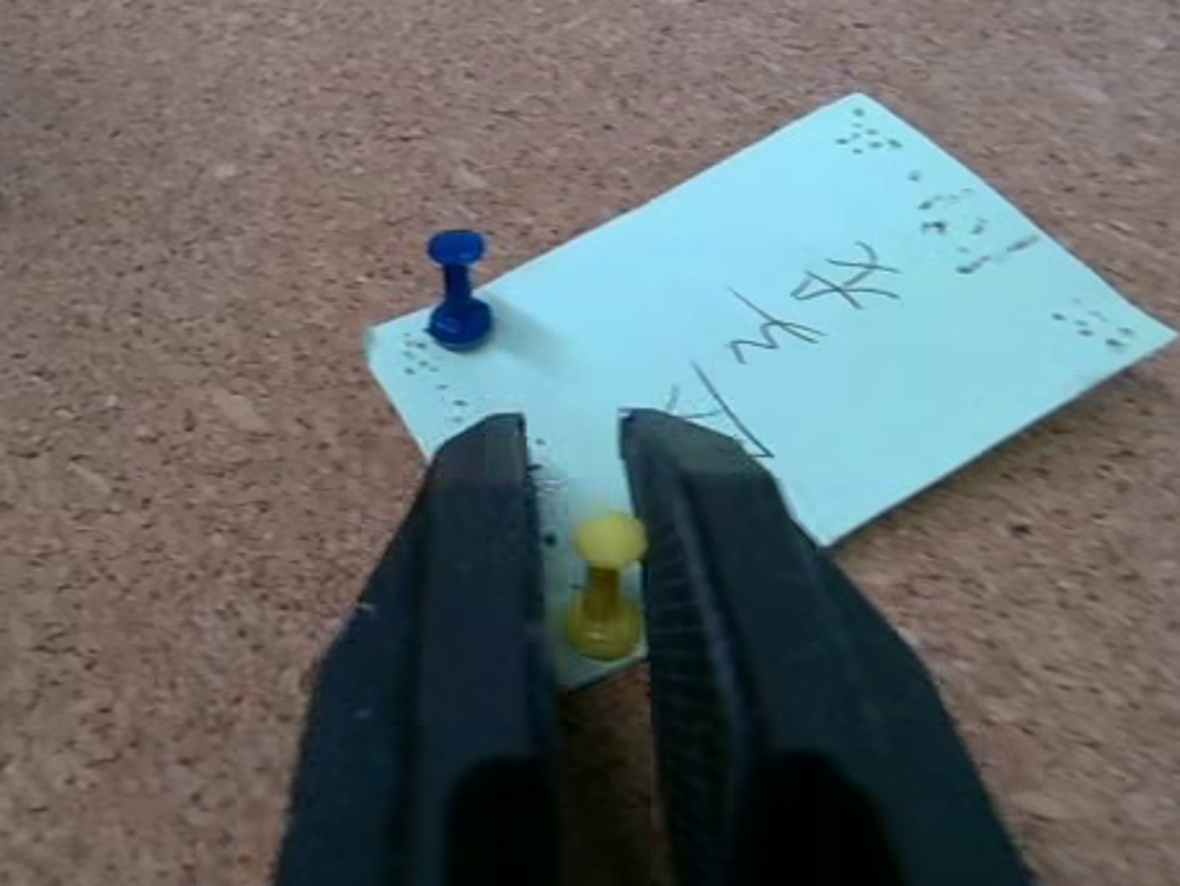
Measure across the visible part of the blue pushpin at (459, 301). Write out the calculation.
Physical size: about 1.4 cm
Opposite edges: (459, 231), (459, 350)
Size in the image = 350 - 231 = 119 px
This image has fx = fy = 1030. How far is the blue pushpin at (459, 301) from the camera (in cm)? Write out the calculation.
Distance from the camera = focal length * physical size / size in the image = 1030 * 1.4 / 119 = 12.1 cm
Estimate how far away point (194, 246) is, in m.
0.14
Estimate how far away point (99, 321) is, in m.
0.13
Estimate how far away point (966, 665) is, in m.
0.09
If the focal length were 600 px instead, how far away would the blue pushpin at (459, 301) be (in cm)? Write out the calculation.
Distance from the camera = focal length * physical size / size in the image = 600 * 1.4 / 119 = 7.1 cm
